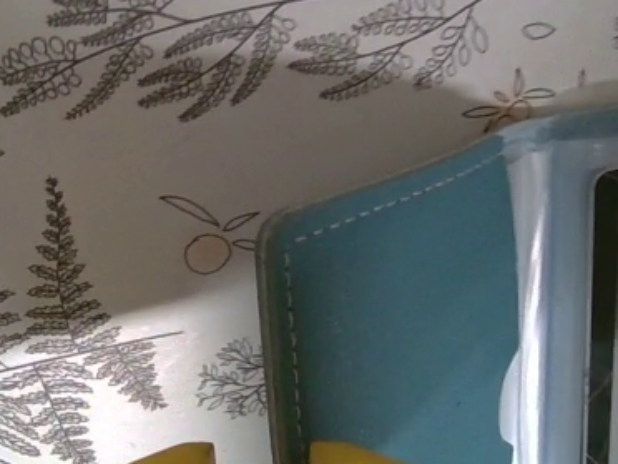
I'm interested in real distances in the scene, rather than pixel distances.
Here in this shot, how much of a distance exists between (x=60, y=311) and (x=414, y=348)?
0.063 meters

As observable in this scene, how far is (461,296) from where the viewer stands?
0.120 meters

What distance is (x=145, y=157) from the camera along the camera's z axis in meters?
0.110

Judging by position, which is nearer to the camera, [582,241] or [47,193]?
[47,193]

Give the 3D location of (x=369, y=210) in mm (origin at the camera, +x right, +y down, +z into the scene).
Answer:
(9, -3, 101)

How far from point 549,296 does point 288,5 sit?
7.6 cm

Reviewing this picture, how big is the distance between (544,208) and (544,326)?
0.082 feet

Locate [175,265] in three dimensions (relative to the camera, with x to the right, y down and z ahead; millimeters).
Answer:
(-25, 6, 118)

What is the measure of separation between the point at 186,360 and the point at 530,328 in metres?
0.070

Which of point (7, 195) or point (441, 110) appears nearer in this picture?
point (7, 195)

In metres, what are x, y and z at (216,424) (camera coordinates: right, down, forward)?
(-0.019, 0.039, 0.130)

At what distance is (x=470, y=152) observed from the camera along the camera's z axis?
4.97 inches

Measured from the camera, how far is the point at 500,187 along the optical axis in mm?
124

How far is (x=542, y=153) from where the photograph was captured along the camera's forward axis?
0.128 metres

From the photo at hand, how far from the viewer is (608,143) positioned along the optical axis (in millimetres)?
127

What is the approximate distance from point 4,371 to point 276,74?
73 mm

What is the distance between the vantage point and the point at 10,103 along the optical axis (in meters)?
0.101

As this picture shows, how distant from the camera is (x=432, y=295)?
0.114 m

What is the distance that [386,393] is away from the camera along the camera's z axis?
0.354 feet

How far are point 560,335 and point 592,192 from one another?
30 millimetres

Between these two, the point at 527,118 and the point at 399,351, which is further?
the point at 527,118
